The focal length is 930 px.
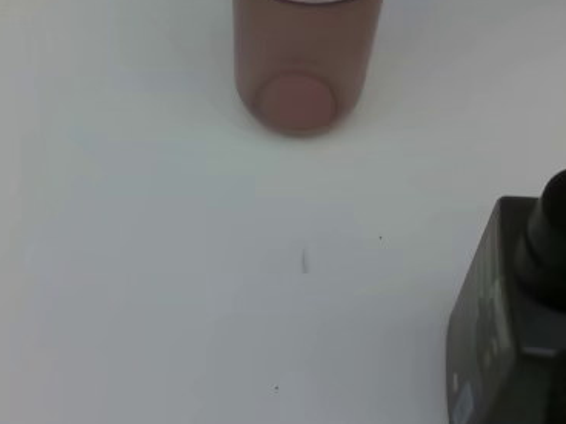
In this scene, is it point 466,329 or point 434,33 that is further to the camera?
point 434,33

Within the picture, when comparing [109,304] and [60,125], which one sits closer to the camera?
[109,304]

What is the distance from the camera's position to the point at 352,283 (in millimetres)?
395

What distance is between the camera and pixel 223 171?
0.428 m

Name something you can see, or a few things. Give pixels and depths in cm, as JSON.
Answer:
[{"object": "pump bottle", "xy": [492, 366], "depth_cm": 29.5}]

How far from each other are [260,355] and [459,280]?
9.0 cm

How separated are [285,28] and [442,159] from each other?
10.7 cm

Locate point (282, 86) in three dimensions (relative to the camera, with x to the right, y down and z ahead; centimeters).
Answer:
(0.0, -5.5, 41.0)

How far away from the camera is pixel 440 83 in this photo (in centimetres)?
46.6

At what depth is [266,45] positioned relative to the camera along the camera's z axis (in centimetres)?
39.1

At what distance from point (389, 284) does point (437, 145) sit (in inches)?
3.24

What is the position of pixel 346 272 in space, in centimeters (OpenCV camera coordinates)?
(2.7, 2.5, 39.8)

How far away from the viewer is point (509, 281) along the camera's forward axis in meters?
0.285

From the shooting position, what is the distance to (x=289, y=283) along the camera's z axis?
1.292 feet

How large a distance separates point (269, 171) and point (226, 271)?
0.189ft

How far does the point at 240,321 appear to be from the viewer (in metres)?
0.382

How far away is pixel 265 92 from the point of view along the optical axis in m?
0.420
